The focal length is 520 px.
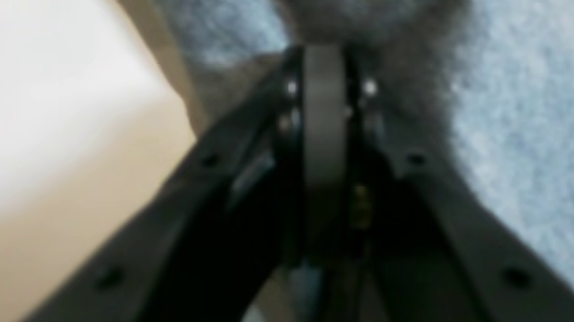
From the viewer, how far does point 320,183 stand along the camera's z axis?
0.098 metres

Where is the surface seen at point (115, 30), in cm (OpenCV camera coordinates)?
(-4.0, -3.1, 12.4)

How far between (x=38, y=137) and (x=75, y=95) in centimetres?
1.2

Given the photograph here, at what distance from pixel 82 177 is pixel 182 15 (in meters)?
0.043

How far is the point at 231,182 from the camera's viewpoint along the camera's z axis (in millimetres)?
85

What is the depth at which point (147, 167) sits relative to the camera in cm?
12.4

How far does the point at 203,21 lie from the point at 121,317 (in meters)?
0.072

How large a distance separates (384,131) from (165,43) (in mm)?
61

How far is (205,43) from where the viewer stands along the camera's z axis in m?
0.115

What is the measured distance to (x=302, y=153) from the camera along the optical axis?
0.098 m

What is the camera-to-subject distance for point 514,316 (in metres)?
0.058

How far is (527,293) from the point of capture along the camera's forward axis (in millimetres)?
61

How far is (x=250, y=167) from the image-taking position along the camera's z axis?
89mm

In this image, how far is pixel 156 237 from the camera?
0.072 meters

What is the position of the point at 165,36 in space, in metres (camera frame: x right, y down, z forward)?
(-0.029, -0.030, 0.125)

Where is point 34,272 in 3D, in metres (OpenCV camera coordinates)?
(-0.053, 0.023, 0.117)

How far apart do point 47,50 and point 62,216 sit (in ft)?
0.124

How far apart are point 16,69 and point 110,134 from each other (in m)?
0.025
